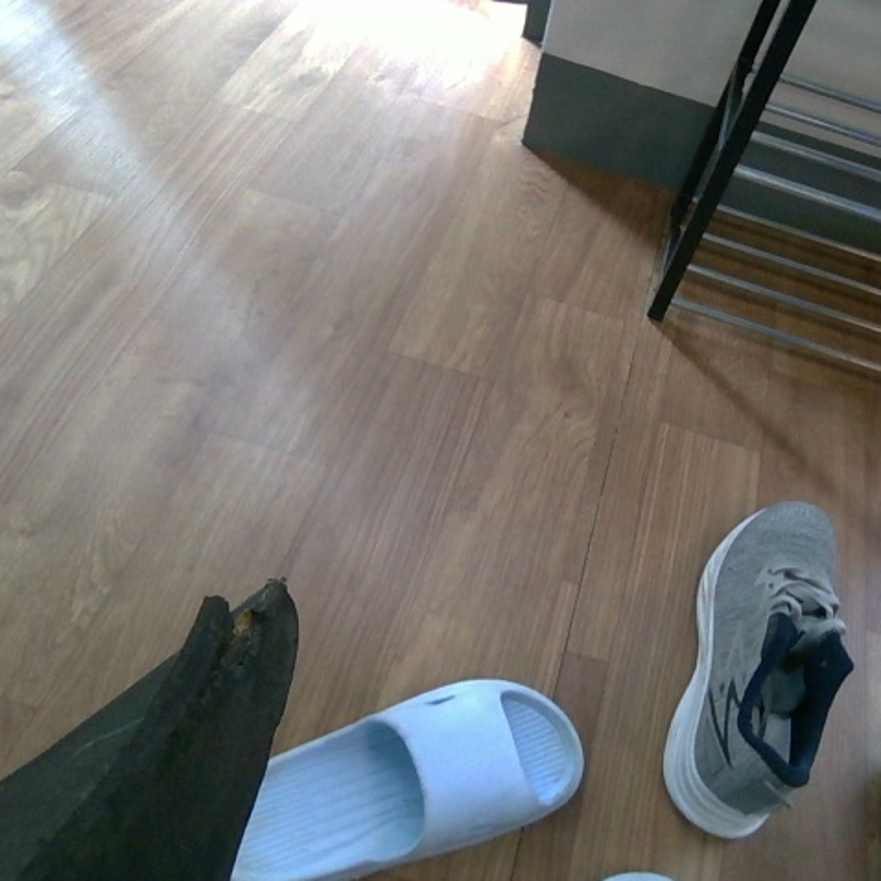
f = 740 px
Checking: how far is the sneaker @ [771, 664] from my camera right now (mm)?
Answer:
Approximately 479 mm
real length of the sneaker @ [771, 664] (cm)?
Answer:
Approximately 24.3 cm
